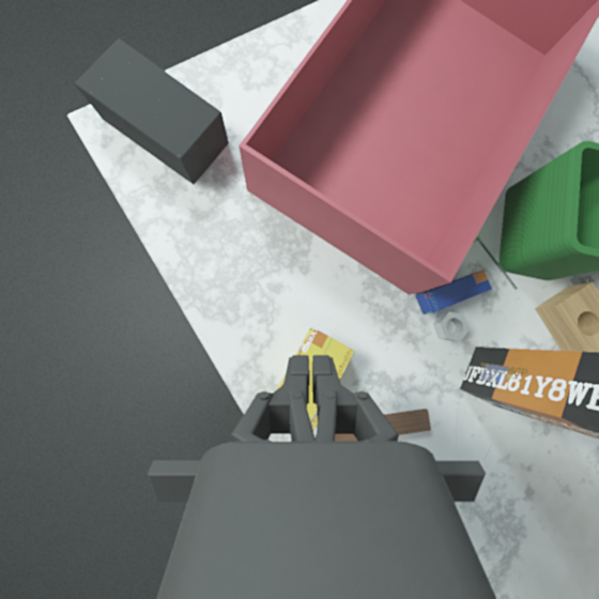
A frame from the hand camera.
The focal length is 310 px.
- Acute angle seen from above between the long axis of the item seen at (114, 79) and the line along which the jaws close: 35°
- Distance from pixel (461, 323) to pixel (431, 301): 1.6 in
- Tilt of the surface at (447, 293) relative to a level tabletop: 0°
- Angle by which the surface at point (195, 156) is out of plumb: 0°
